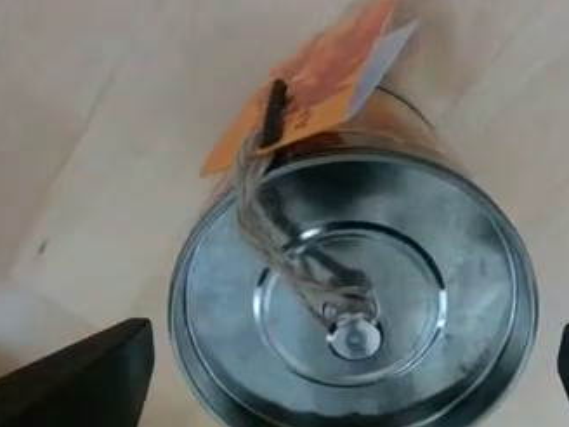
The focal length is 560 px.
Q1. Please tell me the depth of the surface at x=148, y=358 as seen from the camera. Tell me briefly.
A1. Close to 4.1 inches.

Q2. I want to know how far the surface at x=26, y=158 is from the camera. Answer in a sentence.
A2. The depth is 7.8 inches.

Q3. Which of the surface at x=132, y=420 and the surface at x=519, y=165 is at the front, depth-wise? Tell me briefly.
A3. Going with the surface at x=132, y=420.

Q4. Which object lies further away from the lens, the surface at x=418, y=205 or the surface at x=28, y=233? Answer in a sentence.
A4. That would be the surface at x=28, y=233.

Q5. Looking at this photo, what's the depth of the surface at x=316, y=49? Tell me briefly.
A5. About 6.9 inches from the camera.

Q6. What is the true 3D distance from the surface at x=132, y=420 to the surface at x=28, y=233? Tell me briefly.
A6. Roughly 5.2 inches.

